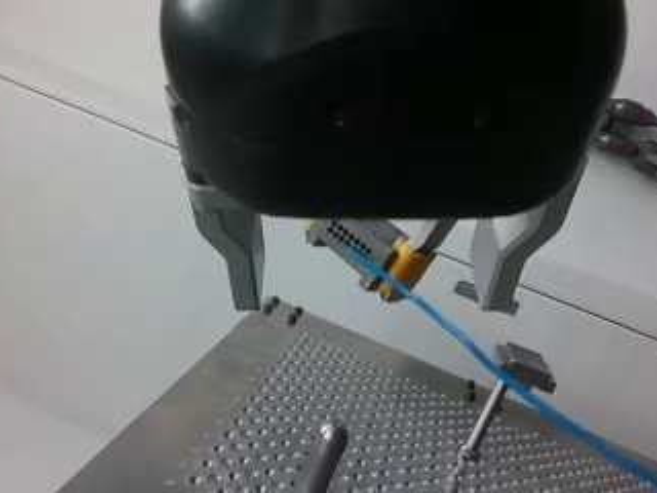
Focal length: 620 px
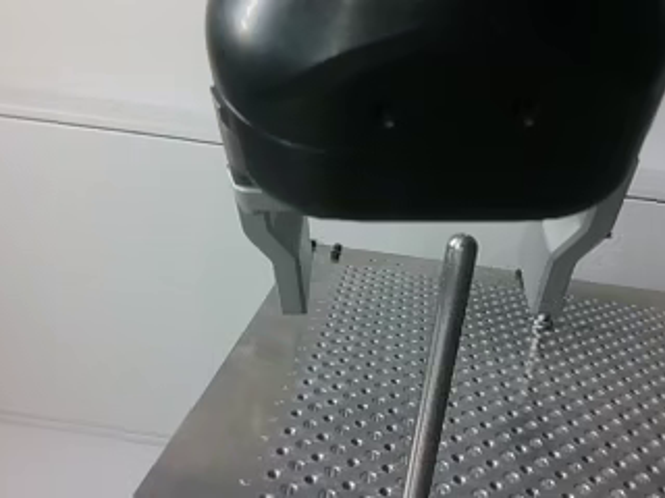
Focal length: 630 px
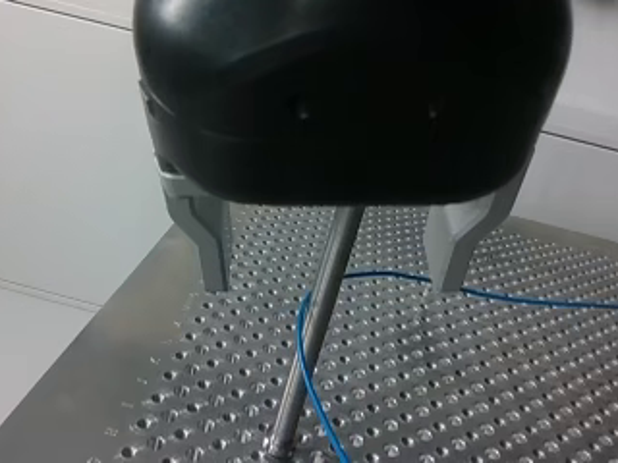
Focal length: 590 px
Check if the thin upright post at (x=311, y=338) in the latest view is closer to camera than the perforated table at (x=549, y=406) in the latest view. Yep.
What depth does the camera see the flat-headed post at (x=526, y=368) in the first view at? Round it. Approximately 0.5 m.
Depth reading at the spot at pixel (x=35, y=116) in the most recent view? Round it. Approximately 1.2 m.
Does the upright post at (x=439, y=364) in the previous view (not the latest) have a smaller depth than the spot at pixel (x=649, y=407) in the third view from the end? Yep.
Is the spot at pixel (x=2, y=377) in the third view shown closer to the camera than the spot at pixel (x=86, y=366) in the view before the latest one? Yep.
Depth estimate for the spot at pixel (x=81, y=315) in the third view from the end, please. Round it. Approximately 1.3 m.
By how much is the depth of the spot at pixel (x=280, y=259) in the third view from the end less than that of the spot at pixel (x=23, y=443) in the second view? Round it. 0.2 m.
